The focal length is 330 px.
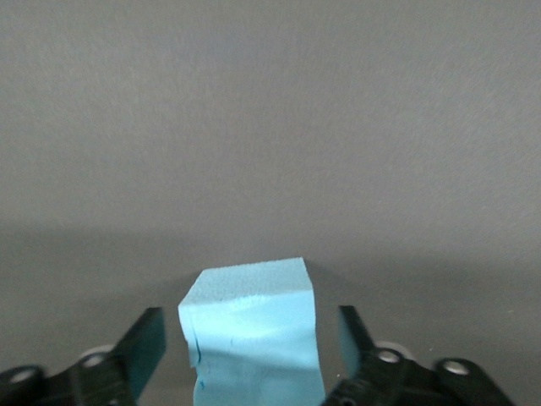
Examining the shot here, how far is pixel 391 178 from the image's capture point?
188mm

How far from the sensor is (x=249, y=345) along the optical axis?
0.453ft

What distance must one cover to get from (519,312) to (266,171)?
0.566 ft

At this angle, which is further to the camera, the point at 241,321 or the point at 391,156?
the point at 391,156

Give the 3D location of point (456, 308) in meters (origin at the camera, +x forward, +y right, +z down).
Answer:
(0.193, 0.109, 0.060)

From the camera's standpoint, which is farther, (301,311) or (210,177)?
(210,177)

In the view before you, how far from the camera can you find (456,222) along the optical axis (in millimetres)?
190

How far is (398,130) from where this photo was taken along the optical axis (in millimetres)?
186

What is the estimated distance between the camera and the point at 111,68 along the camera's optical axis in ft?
0.594

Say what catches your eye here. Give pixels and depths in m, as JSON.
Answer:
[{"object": "blue block", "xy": [252, 326], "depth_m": 0.138}]

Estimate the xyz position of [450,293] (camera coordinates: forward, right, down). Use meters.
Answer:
(0.193, 0.105, 0.051)

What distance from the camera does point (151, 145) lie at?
184mm

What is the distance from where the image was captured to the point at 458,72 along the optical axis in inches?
7.22

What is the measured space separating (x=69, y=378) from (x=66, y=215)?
11.0 centimetres

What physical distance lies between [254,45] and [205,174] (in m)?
0.077

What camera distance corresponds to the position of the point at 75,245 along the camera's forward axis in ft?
0.613

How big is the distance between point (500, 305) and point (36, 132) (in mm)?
287
